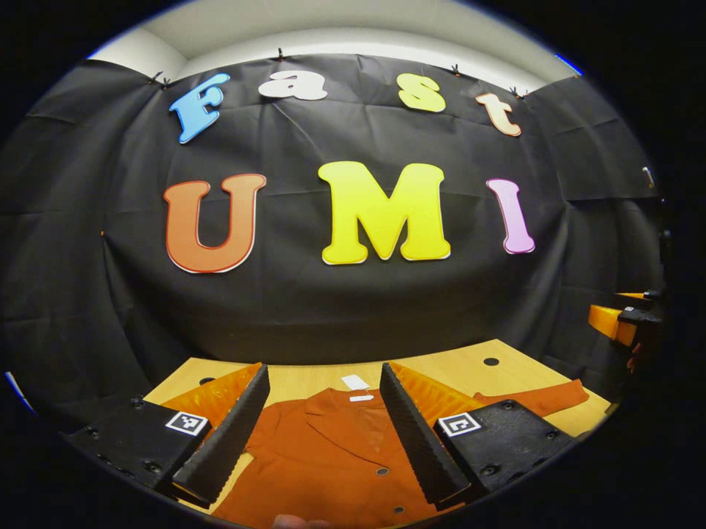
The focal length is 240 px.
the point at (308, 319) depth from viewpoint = 617 millimetres
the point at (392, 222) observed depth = 616 millimetres
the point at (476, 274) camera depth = 651 millimetres
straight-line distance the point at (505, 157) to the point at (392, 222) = 552 millimetres
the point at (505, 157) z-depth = 638 millimetres
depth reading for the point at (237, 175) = 564 millimetres
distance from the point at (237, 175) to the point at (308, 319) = 505 millimetres
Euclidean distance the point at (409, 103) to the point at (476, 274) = 678 millimetres
